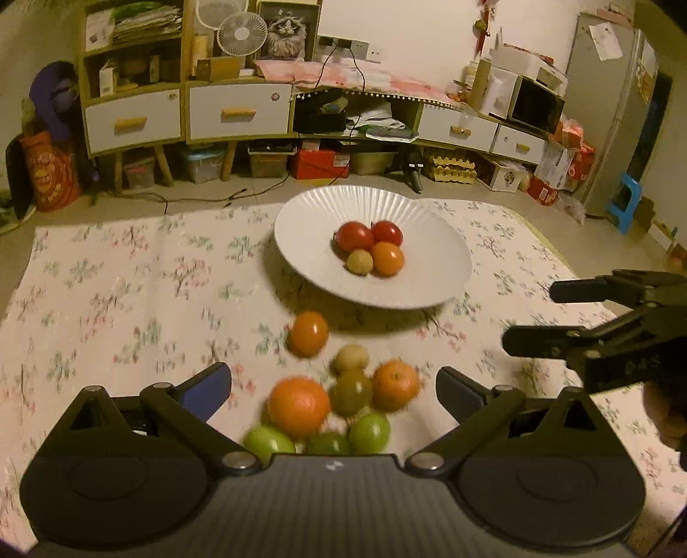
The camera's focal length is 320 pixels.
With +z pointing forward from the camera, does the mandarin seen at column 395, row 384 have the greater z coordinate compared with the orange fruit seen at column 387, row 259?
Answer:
no
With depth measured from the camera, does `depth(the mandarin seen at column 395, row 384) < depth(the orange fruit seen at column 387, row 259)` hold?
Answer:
yes
